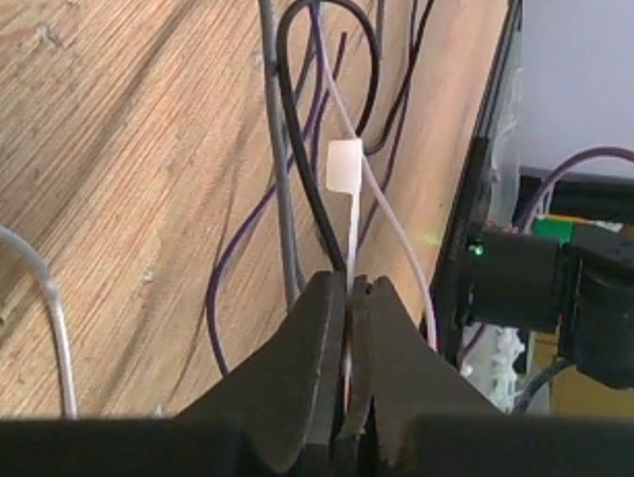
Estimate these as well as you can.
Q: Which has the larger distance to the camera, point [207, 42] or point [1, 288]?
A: point [207, 42]
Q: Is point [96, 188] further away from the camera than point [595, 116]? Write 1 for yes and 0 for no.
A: 0
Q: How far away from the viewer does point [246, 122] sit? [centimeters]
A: 21 centimeters
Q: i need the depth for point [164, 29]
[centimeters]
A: 17 centimeters
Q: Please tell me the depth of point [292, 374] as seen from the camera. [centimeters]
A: 10 centimeters
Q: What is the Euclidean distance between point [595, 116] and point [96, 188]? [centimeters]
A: 74 centimeters
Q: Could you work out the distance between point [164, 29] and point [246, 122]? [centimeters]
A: 5 centimeters
